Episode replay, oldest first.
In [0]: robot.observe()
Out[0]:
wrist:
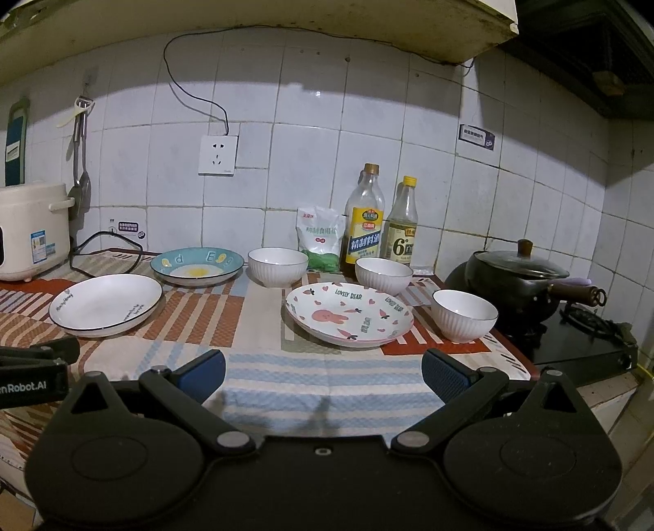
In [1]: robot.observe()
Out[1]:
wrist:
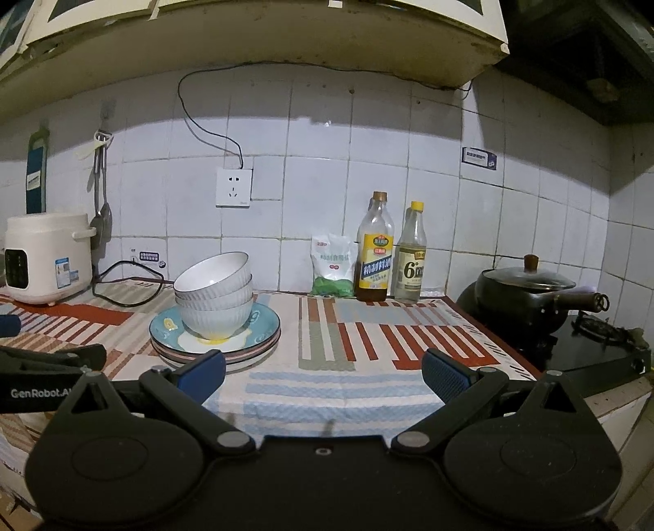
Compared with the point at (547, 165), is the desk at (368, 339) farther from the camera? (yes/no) No
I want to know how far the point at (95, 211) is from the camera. Approximately 0.668 m
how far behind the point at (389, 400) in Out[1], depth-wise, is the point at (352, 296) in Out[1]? Approximately 0.381 m
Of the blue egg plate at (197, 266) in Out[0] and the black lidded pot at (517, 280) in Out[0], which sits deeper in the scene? The blue egg plate
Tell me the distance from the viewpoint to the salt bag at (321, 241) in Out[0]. Approximately 0.693 m
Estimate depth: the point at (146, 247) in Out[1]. Approximately 0.719 m
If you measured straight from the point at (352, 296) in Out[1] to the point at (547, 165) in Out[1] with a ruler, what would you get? Approximately 0.764 m
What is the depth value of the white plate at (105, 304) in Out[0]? Approximately 0.426 m
